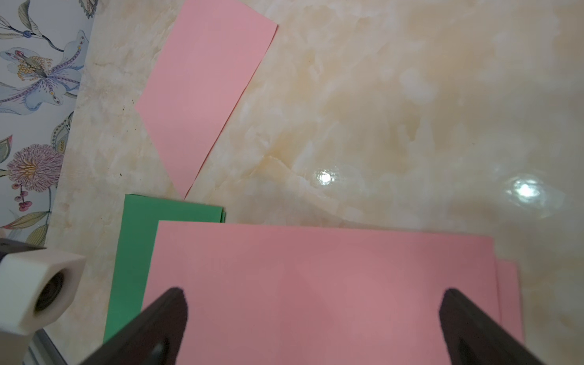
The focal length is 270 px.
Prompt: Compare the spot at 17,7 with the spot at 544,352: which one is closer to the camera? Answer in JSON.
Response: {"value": "spot at 544,352"}

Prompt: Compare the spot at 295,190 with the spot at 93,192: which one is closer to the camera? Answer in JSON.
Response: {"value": "spot at 295,190"}

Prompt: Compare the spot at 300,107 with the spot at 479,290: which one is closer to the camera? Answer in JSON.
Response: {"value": "spot at 479,290"}

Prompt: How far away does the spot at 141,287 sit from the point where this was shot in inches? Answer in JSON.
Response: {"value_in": 12.2}

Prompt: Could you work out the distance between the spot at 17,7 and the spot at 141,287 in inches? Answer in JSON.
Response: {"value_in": 23.7}

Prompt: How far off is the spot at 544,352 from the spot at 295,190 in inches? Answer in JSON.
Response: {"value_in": 5.9}

